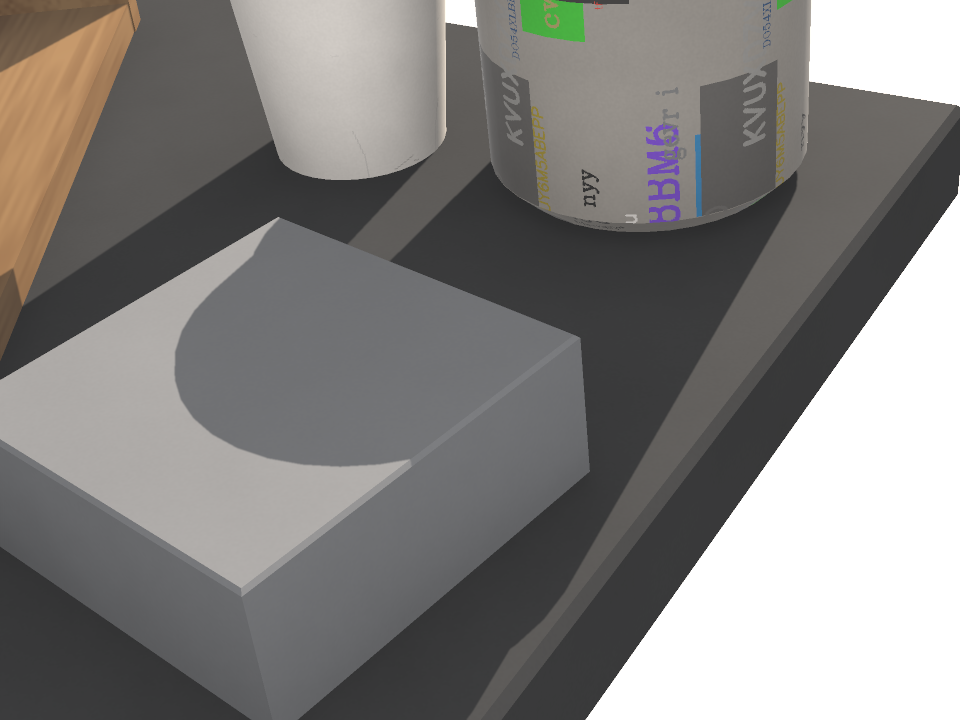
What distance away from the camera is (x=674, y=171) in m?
0.363

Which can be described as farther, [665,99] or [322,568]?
[665,99]

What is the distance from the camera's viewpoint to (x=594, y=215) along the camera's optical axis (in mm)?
373

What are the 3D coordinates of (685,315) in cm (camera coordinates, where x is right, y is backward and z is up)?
(4.6, -34.8, 1.0)

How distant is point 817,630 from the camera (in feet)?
4.752

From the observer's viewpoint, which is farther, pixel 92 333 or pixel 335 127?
pixel 335 127

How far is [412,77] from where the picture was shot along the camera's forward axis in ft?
1.325

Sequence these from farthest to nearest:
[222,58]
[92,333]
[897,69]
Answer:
[897,69] → [222,58] → [92,333]

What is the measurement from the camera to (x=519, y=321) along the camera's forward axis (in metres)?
0.292

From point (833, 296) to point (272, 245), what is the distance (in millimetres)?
130

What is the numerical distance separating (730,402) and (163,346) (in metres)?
0.115

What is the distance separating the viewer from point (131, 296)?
1.239ft

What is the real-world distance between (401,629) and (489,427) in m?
0.039

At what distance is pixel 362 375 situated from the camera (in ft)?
0.927

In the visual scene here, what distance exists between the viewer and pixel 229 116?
0.455m

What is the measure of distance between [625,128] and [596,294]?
0.127 feet

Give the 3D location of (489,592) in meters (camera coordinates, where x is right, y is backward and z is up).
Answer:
(0.002, -0.281, -0.042)

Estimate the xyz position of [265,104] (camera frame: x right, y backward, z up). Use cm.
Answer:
(-5.7, -41.6, 6.8)

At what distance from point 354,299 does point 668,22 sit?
9.8cm

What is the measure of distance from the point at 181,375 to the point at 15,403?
0.031 metres

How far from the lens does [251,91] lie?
468 mm

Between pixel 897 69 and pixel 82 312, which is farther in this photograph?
pixel 897 69

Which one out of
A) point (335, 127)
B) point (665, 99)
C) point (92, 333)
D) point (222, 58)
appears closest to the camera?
point (92, 333)
